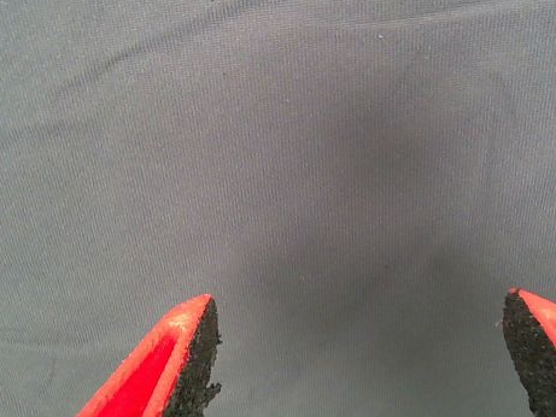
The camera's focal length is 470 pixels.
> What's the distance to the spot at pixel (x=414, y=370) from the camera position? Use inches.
7.9 in, roughly.
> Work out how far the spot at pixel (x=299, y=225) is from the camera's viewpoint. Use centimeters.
About 17.8 cm.
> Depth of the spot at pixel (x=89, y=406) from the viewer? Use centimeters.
Its depth is about 7.2 cm.
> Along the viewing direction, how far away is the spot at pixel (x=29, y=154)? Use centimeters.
Somewhere near 17.4 cm.
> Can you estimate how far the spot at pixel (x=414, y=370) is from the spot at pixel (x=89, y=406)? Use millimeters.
About 162 mm.
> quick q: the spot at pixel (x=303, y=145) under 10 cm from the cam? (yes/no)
No
